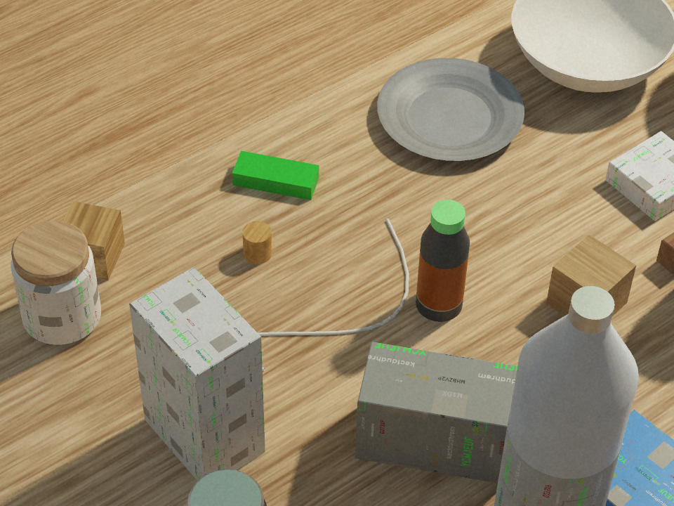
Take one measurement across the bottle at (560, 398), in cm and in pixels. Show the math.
Physical size ~ 8.6 cm
Endpoints: (513, 390), (630, 410)
Apparent size = sqrt((630 - 513)**2 + (410 - 390)**2) = 119 px
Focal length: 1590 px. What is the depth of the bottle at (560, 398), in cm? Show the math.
Distance from the camera = focal length * physical size / apparent size = 1590 * 8.6 / 119 = 114.9 cm
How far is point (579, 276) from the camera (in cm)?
145.3
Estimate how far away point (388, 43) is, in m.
2.68
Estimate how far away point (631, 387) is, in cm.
114.6
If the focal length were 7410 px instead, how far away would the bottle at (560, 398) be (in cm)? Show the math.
Distance from the camera = focal length * physical size / apparent size = 7410 * 8.6 / 119 = 535.5 cm
